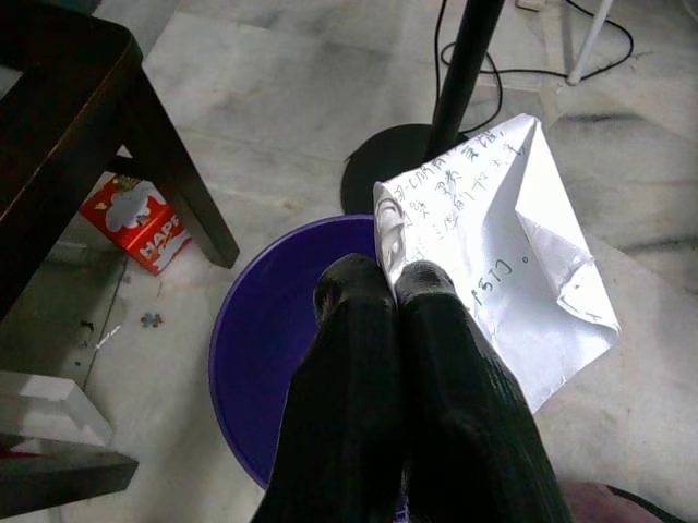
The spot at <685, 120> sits 0.865 m from the camera.
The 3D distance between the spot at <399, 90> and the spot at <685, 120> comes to 0.570 m.
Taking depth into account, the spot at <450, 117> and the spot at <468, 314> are 0.571 m apart.
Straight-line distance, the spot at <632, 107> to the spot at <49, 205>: 0.990 m.
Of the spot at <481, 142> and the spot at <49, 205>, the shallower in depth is the spot at <481, 142>.
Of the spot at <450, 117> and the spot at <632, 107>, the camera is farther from the spot at <632, 107>.
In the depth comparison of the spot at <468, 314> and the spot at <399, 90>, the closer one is the spot at <468, 314>.
